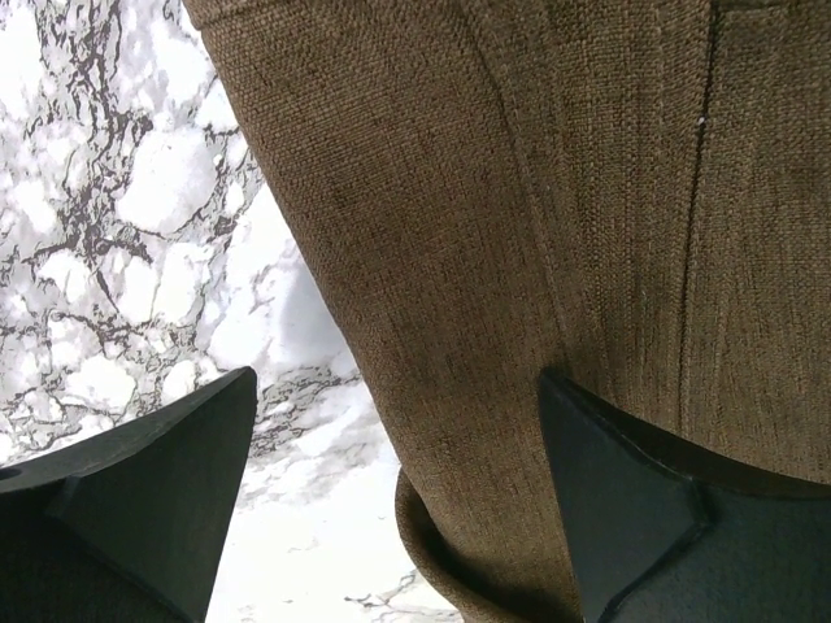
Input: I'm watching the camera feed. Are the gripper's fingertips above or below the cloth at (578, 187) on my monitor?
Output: Below.
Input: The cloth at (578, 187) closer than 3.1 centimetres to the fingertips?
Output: No.
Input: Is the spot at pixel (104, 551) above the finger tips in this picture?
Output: No.
